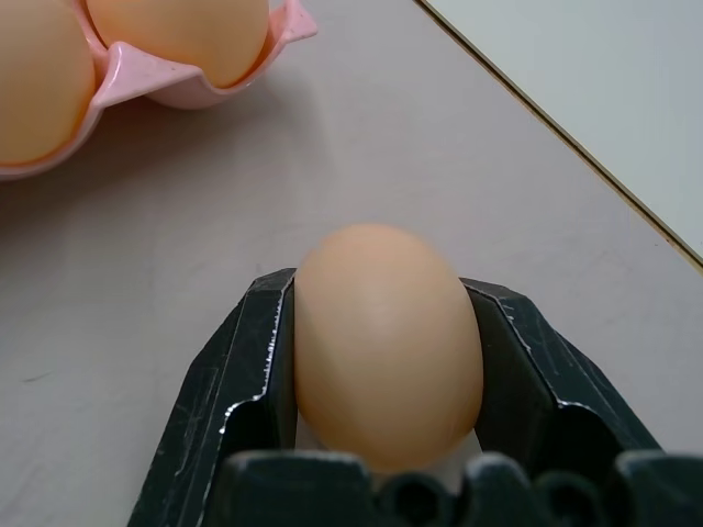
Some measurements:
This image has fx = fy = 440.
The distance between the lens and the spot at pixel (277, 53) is 11cm.
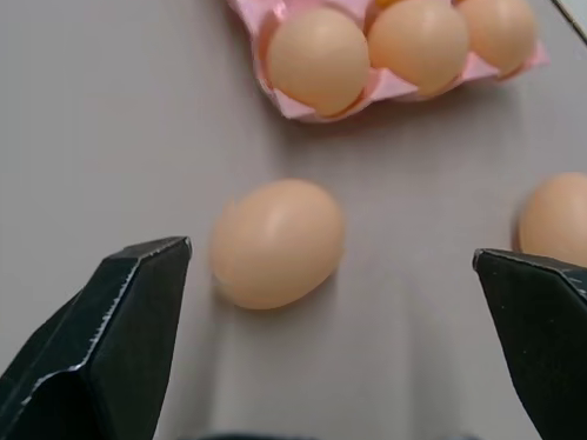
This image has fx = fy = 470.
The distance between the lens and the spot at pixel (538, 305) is 8cm.
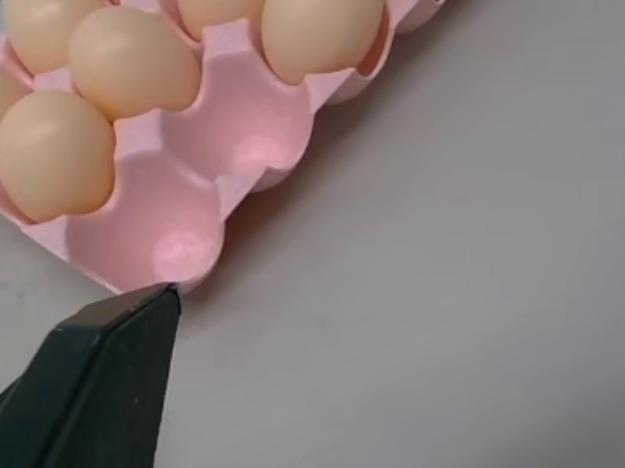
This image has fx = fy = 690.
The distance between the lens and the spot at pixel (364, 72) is 24cm.
